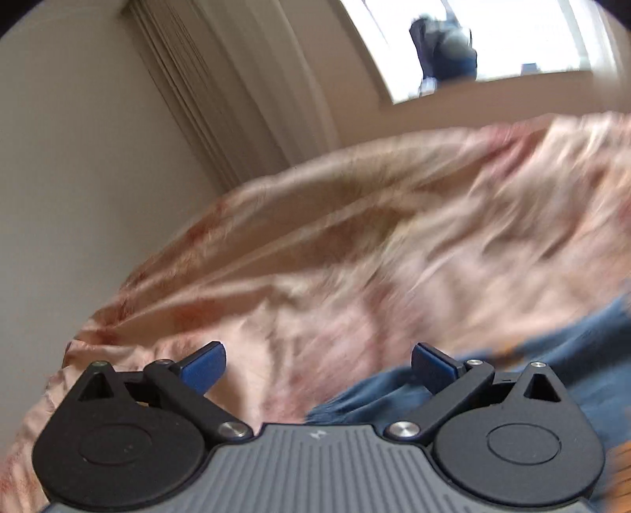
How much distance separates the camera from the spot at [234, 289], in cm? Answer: 33.4 cm or so.
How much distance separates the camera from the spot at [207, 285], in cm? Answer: 36.5 cm or so.
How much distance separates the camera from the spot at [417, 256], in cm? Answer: 25.4 cm or so.
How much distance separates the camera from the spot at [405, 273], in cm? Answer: 24.6 cm or so.
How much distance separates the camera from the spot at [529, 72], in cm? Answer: 92.6 cm or so.
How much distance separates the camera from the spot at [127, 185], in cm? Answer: 139.1 cm or so.
